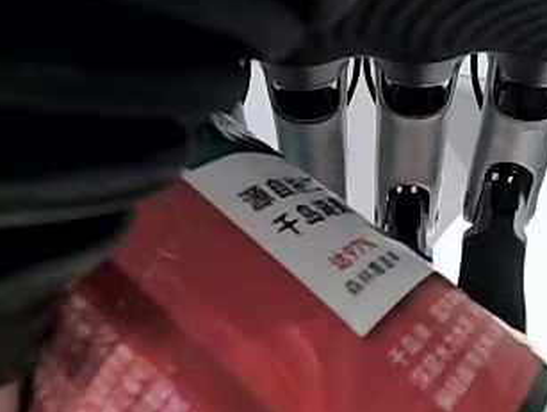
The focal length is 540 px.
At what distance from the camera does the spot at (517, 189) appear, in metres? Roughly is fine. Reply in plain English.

The spot at (517, 189) is at a depth of 0.12 metres.

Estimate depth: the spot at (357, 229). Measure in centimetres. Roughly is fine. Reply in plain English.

From the viewpoint of this photo, the spot at (357, 229) is 8 centimetres away.

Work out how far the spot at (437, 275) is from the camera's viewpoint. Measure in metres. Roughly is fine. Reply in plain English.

Looking through the camera, the spot at (437, 275) is about 0.08 metres away.

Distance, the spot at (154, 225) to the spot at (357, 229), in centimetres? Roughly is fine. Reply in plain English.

Measured point to point, the spot at (154, 225) and the spot at (357, 229) are 3 centimetres apart.

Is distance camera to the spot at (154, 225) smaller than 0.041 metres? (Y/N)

N

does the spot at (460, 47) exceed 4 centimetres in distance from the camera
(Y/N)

Y

